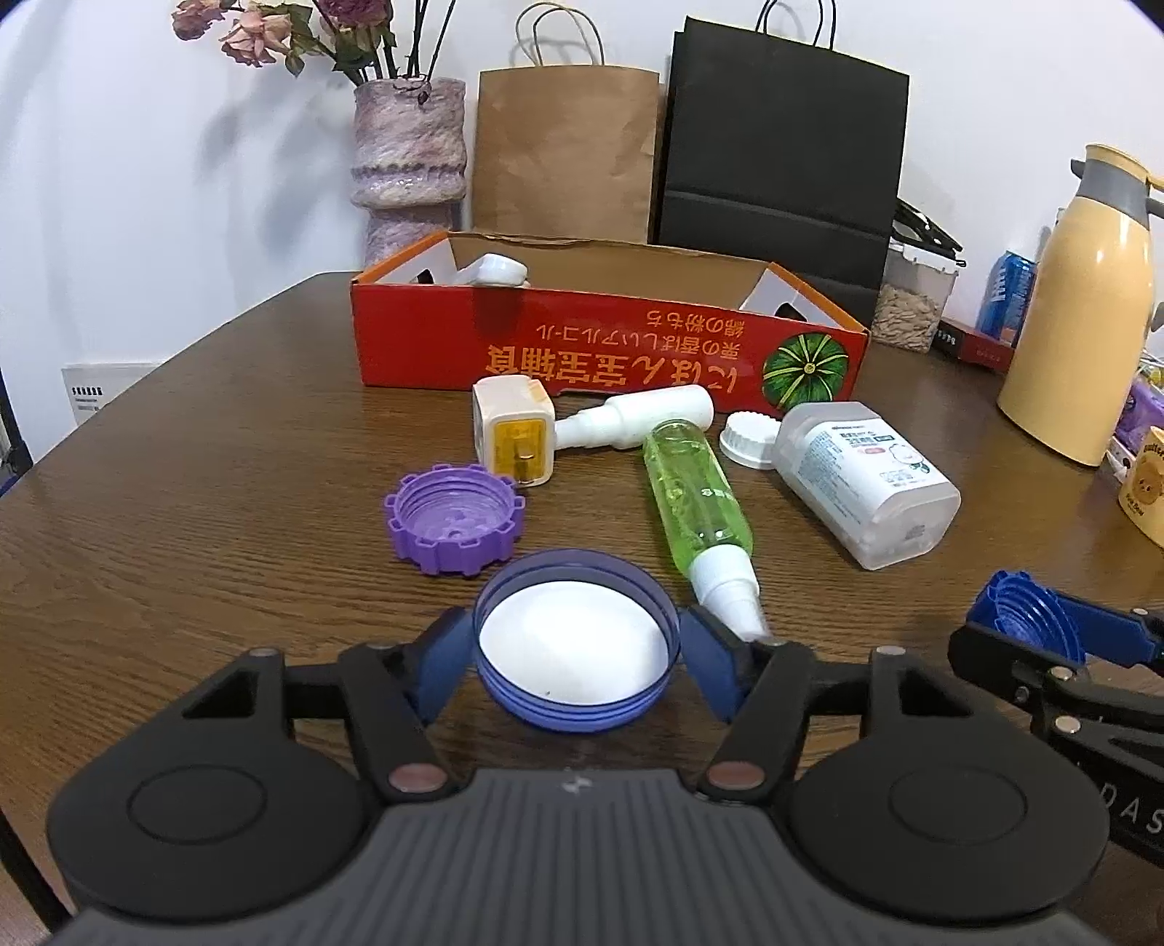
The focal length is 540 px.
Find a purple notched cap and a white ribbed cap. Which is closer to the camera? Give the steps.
Purple notched cap: at (455, 519), depth ~ 20.6 cm
White ribbed cap: at (750, 437), depth ~ 28.1 cm
Compare the depths: 20.6 < 28.1
Closer: purple notched cap
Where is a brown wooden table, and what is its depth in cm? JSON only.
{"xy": [219, 452], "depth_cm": 25.8}
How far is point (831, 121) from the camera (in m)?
0.413
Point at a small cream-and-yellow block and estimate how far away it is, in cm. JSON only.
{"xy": [513, 430], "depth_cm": 23.2}
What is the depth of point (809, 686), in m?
0.085
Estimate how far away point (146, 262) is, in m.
0.633
